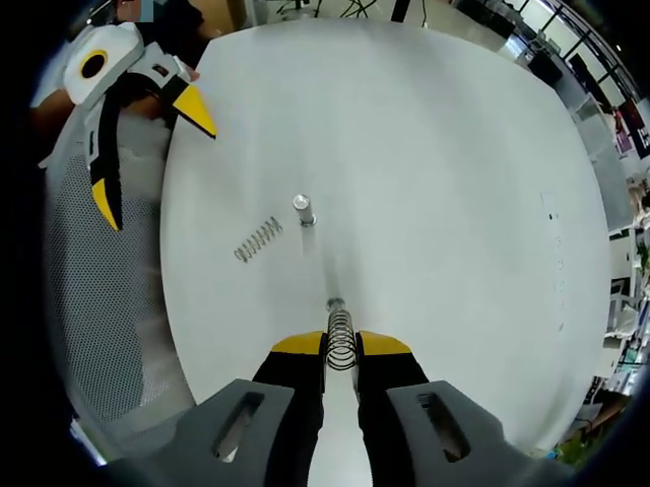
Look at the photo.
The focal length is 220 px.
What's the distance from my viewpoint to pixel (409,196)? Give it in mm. 214 mm
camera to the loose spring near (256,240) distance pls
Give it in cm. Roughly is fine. 20 cm
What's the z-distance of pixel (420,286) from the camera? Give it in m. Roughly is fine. 0.20 m
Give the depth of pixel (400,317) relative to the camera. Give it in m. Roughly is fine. 0.19 m
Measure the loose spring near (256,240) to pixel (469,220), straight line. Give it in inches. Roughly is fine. 9 in
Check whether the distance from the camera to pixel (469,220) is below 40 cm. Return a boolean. True
